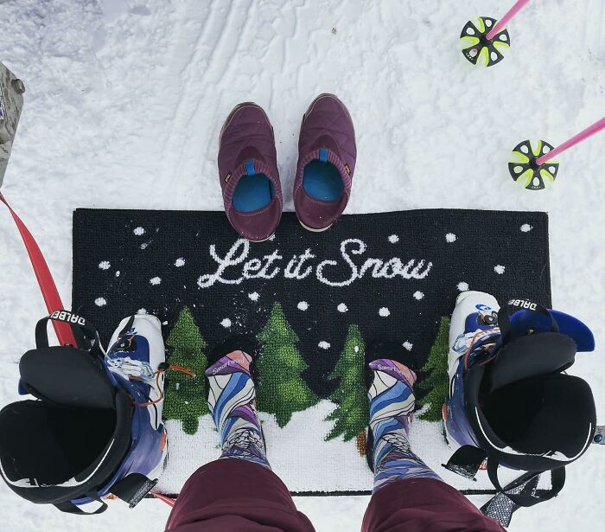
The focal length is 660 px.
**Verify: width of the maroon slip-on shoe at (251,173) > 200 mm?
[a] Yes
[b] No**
b

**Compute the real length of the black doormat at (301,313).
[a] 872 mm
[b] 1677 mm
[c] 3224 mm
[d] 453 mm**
a

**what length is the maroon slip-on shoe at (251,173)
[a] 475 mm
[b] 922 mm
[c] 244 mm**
c

